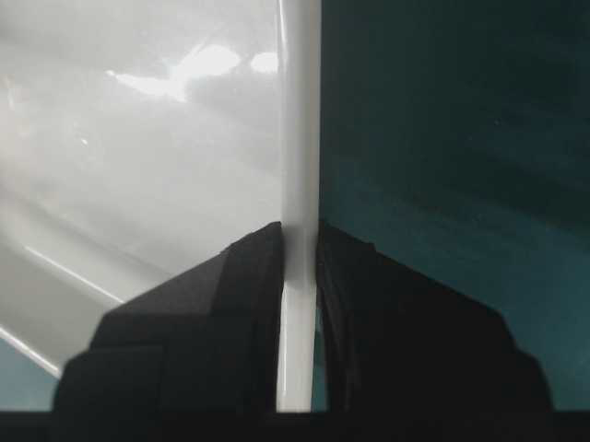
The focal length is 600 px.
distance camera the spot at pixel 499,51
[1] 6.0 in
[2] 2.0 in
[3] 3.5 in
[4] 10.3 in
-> [1] 6.0 in
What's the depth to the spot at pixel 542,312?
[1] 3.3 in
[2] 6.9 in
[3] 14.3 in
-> [2] 6.9 in
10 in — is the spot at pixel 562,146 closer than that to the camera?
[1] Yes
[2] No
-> [1] Yes
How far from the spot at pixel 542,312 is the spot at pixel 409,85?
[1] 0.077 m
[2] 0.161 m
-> [1] 0.077 m
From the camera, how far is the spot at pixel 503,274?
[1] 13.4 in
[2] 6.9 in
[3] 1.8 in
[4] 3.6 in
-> [2] 6.9 in
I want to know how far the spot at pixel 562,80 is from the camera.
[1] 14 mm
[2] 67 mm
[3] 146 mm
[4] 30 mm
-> [3] 146 mm
